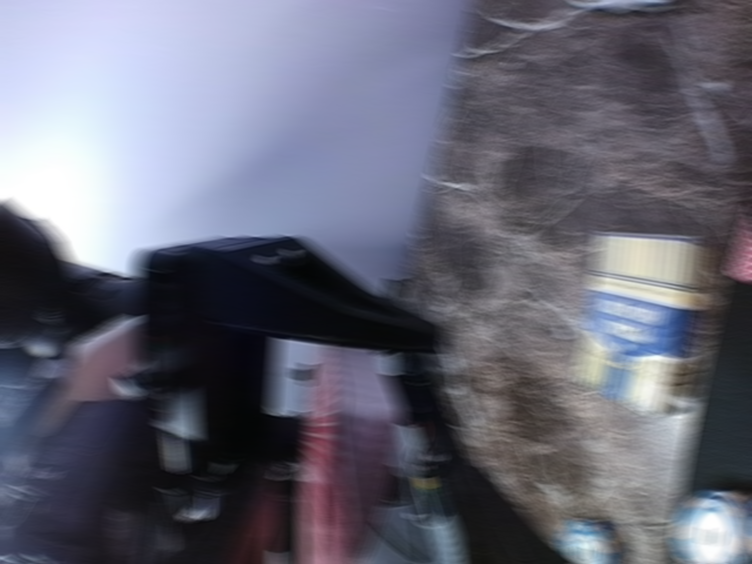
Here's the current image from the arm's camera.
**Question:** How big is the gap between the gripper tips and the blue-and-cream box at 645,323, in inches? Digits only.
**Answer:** 6.5

